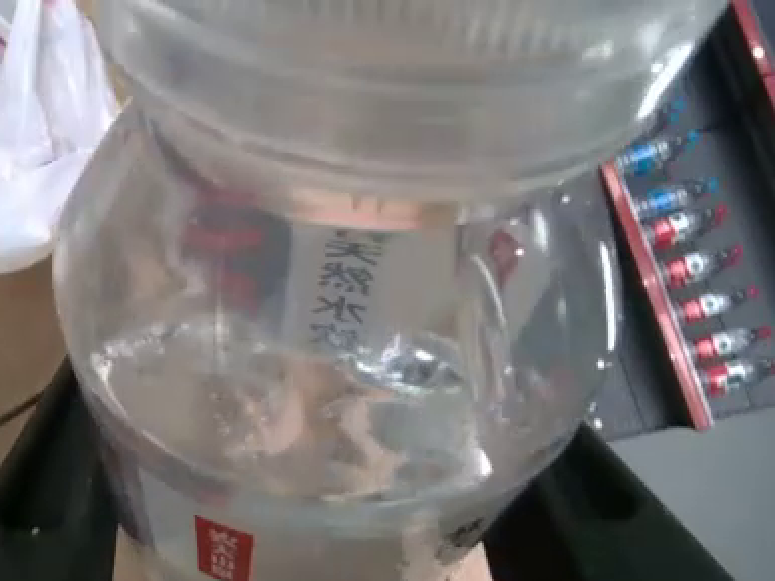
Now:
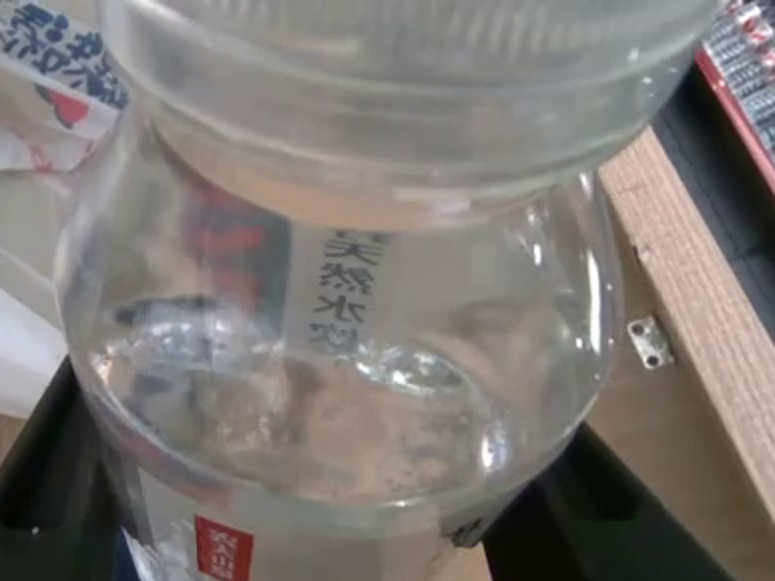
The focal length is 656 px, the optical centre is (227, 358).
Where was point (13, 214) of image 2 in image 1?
out of view
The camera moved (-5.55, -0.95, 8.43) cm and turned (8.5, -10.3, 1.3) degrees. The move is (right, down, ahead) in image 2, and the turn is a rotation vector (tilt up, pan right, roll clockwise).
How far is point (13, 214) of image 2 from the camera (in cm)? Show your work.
Same point in image 1: out of view, so can't triangulate
Depth ≈ 32.3 cm
